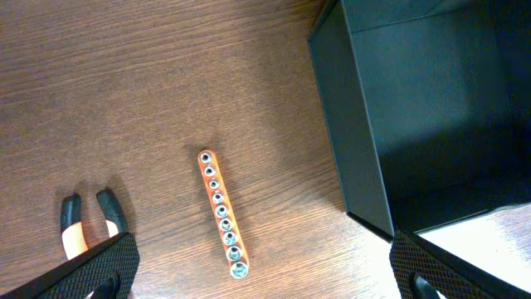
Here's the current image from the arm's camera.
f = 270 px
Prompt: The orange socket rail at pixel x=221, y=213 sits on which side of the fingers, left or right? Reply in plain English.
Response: For the orange socket rail at pixel x=221, y=213, it's left.

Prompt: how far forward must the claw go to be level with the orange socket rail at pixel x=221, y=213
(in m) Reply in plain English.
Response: About 0.123 metres, forward only.

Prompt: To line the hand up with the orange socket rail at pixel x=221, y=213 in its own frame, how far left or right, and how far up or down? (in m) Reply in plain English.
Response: Aligning the claw with the orange socket rail at pixel x=221, y=213 in the end effector's frame takes 0.040 metres left and 0.087 metres down.

